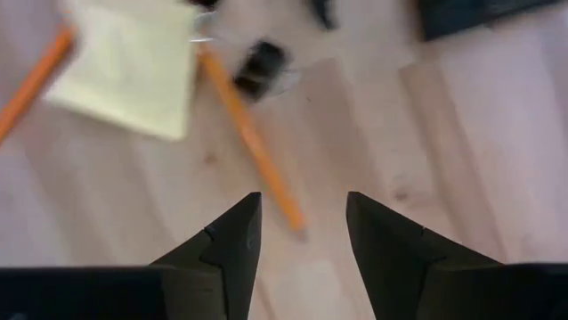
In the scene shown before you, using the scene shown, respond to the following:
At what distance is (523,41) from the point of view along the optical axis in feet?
0.535

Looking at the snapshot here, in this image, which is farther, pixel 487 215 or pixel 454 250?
pixel 487 215

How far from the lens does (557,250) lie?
0.179 meters

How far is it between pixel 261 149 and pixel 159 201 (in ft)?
0.237

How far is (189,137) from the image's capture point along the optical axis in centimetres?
17.5

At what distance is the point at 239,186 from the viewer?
0.588 ft

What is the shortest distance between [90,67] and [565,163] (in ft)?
0.947

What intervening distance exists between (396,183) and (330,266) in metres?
0.067

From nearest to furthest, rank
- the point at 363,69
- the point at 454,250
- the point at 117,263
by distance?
1. the point at 454,250
2. the point at 363,69
3. the point at 117,263

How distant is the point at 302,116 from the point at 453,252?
12.0 cm

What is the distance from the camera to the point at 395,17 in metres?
0.163

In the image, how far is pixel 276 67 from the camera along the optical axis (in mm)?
165

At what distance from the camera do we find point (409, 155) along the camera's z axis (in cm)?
17.4

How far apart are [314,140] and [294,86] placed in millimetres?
34

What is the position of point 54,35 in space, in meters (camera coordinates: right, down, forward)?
(-0.137, -0.074, 0.169)

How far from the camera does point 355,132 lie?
0.173 metres

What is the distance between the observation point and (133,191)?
17.9 cm

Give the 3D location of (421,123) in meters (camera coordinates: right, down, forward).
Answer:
(0.081, -0.022, 0.171)

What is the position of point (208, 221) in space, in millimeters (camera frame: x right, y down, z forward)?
(-47, 39, 183)

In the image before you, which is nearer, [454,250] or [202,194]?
[454,250]

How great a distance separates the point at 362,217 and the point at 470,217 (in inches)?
4.76

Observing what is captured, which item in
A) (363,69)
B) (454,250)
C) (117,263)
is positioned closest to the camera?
(454,250)
